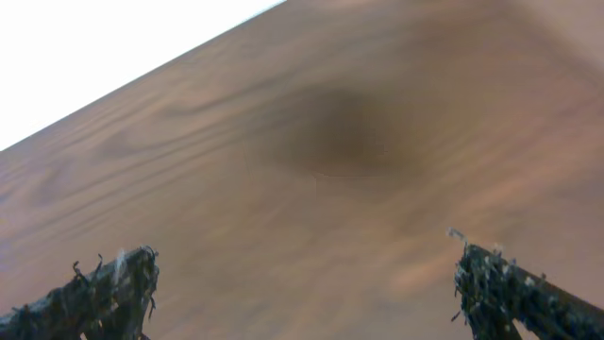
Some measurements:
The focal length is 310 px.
- How far does point x=516, y=316 lie from the point of view of this shot? Measure in centimetres. Roughly is fine.
- 7 centimeters
- Give the depth of point x=419, y=154 relative to the camera. Measure in centimetres. Roughly is fine.
- 27 centimeters
- Point x=544, y=167: less than 10 centimeters from camera? Answer yes or no.
- no
- I'd like to know the distance between point x=544, y=167 and point x=41, y=59. Measure in centimetres. Roughly is fine.
- 48 centimeters
- What's the 3D distance point x=419, y=154 to point x=346, y=59? Measure in centimetres. Roughly is fine.
- 13 centimeters
- please estimate depth for point x=41, y=59
Measure in centimetres. Roughly is fine.
- 31 centimeters
